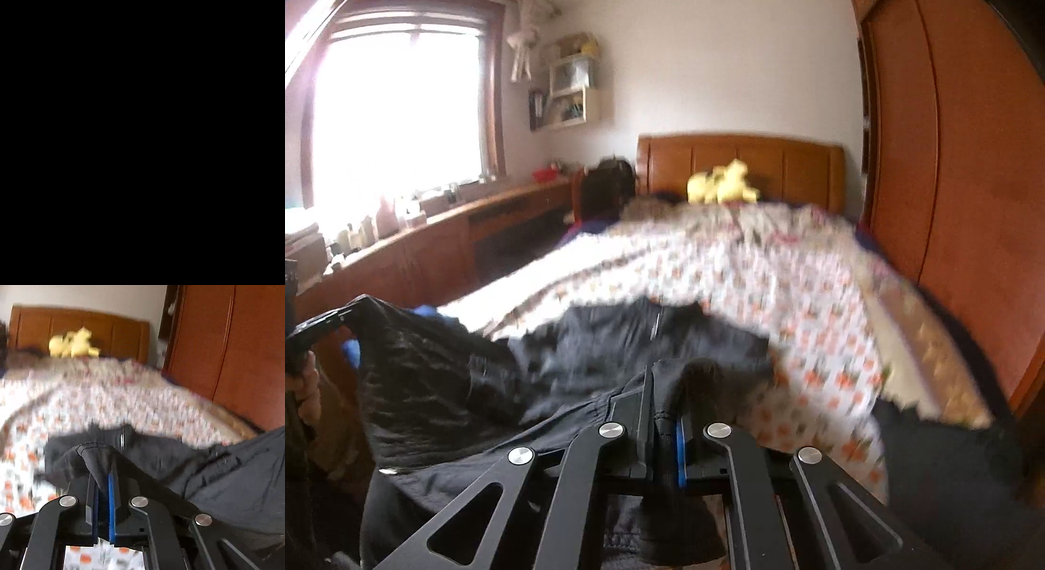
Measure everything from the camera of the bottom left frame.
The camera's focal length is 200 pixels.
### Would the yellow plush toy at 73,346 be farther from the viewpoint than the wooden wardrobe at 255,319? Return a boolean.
True

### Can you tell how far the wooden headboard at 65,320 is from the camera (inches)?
Somewhere near 67.6 in.

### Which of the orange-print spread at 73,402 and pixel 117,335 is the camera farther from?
Pixel 117,335 is more distant.

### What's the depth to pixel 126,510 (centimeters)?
About 7.8 cm from the camera.

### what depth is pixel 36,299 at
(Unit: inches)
It's about 61.3 in away.

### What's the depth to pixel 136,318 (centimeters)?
Its depth is about 206.8 cm.

